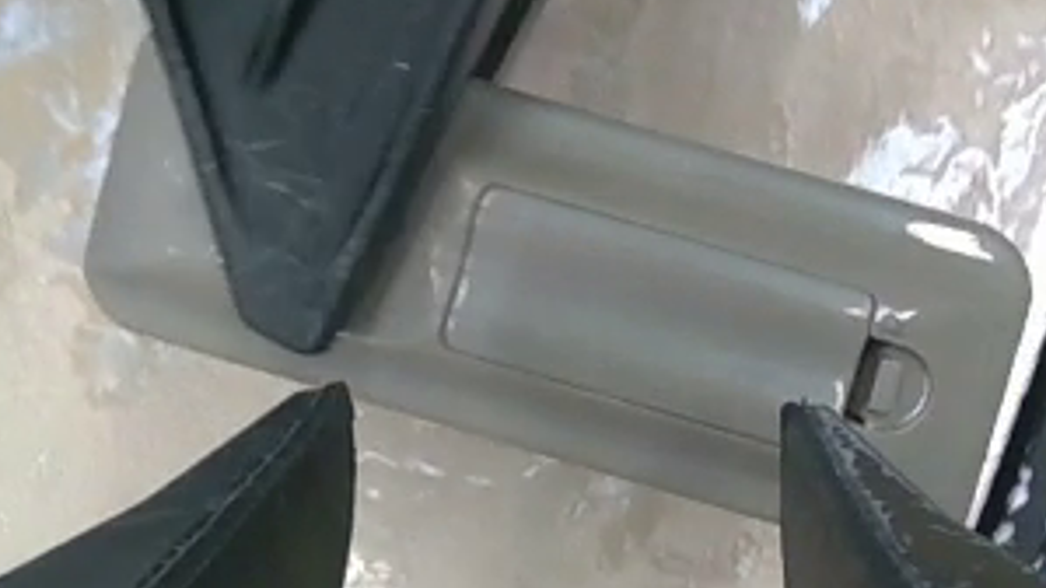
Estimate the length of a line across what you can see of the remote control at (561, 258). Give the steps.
True span ≈ 4.6 cm
Edge pixels: (510, 441), (600, 121)
Span in the image = √((600 - 510)² + (441 - 121)²) = 332 px
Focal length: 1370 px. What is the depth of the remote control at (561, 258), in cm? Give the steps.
Distance from the camera = focal length × true span / span in the image = 1370 × 4.6 / 332 = 19.0 cm
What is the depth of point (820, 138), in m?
0.295
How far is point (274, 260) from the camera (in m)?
0.178
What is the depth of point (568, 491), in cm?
28.9
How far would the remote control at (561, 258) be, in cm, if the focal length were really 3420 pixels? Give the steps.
Distance from the camera = focal length × true span / span in the image = 3420 × 4.6 / 332 = 47.4 cm
